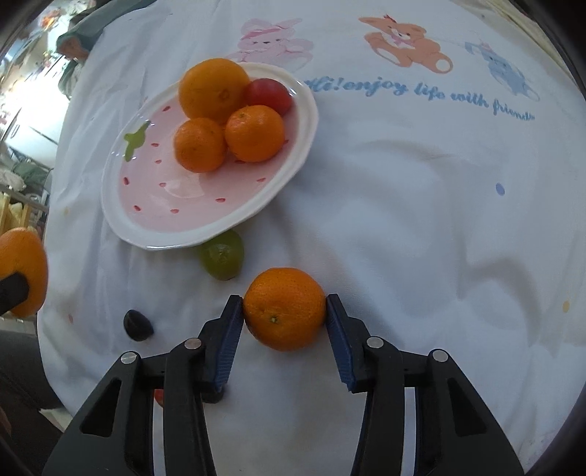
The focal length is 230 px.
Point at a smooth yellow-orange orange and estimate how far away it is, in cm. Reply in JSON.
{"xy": [284, 300], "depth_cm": 10.6}
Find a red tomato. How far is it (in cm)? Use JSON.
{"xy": [265, 91], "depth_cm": 14.3}
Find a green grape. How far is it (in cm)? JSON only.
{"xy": [222, 253], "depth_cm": 13.2}
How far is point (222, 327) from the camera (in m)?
0.090
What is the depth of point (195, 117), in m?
0.154
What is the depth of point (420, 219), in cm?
12.0
